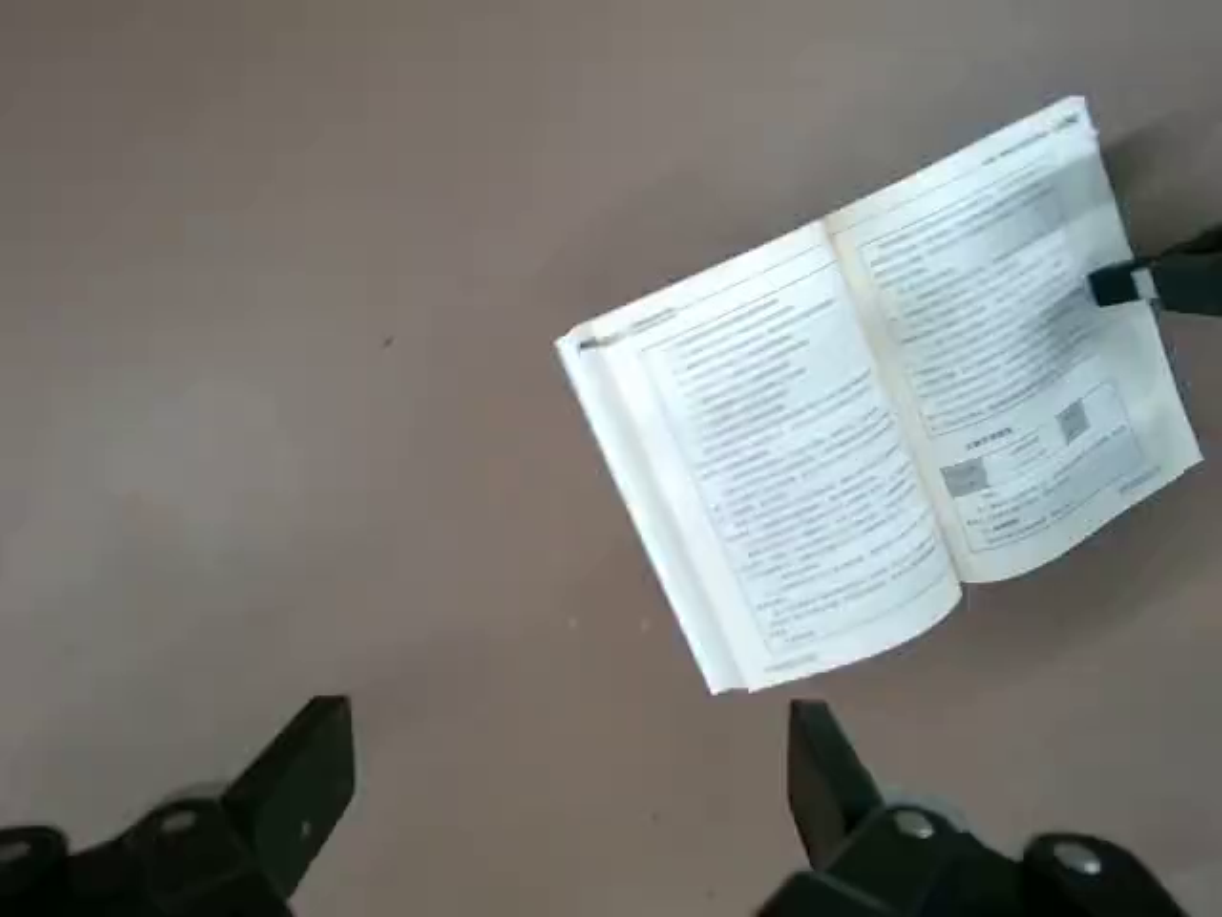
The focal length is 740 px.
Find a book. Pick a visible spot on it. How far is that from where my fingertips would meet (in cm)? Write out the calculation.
Where the fingertips would meet: pixel (574, 709), depth ≈ 15.6 cm
Book: pixel (888, 409), depth ≈ 41.9 cm
Ahead = object depth - fingertip depth = 41.9 - 15.6 = 26.3 cm
Right of the fingertips ≈ 16.4 cm
Down from the fingertips ≈ -8.4 cm
Total distance = sqrt(ahead^2 + right^2 + down^2) = sqrt(26.3^2 + 16.4^2 + (-8.4)^2) = 32.1 cm
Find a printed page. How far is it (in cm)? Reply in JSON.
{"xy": [1037, 396], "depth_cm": 42.4}
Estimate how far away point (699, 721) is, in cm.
46.7
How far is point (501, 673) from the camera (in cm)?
44.9
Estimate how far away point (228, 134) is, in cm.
38.4
